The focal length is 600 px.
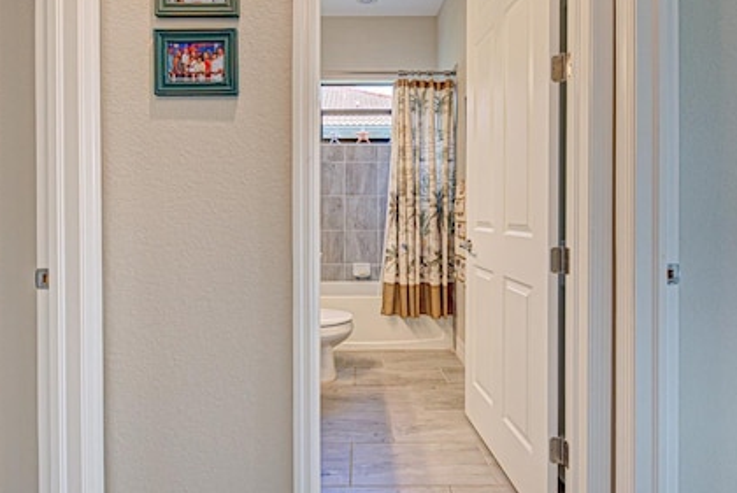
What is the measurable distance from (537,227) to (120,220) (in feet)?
4.08

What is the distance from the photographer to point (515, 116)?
216 centimetres

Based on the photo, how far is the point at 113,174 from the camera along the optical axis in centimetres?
162

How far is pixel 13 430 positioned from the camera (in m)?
1.66

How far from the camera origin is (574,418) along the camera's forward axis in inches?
68.4

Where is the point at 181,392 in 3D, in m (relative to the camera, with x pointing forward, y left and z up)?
(1.67, 0.52, -0.40)

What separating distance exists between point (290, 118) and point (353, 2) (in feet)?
11.1

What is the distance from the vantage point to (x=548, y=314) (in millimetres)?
1849

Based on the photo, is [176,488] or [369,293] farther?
[369,293]

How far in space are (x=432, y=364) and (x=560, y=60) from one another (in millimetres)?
2656

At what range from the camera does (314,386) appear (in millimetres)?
1666

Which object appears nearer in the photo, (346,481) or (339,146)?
(346,481)

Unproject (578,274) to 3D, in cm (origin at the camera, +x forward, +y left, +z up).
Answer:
(169, -58, -8)

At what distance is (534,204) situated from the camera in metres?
1.94

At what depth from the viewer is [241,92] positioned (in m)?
1.63

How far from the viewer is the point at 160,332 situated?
5.44 ft

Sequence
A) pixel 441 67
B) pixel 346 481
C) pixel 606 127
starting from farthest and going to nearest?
pixel 441 67 > pixel 346 481 > pixel 606 127

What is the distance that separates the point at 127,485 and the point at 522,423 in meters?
1.27

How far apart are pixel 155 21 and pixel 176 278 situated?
0.71 m

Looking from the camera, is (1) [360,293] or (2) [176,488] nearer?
(2) [176,488]

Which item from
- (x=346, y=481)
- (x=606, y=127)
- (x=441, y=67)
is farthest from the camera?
(x=441, y=67)

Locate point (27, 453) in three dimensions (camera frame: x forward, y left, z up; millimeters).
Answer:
(1663, 944, -571)

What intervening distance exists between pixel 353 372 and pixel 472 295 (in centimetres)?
136
